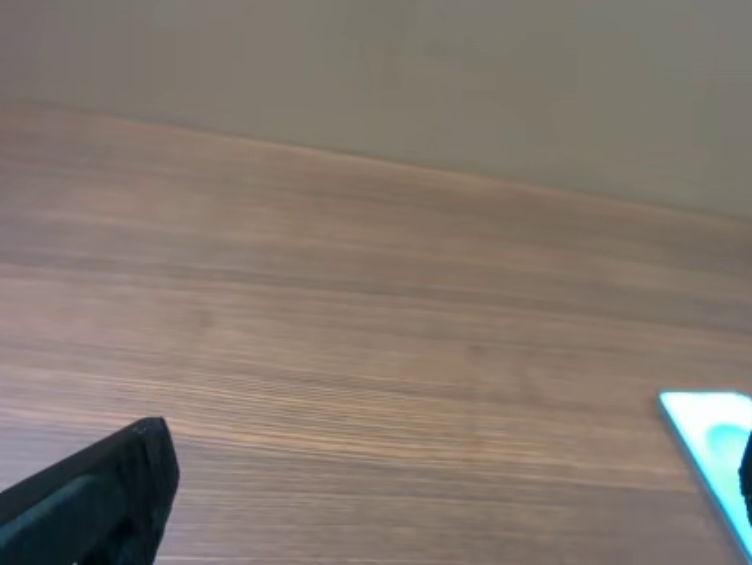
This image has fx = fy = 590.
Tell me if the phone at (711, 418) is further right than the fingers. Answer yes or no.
yes

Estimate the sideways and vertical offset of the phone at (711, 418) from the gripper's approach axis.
right: 0.155 m, down: 0.186 m

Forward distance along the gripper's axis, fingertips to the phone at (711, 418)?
~0.206 m

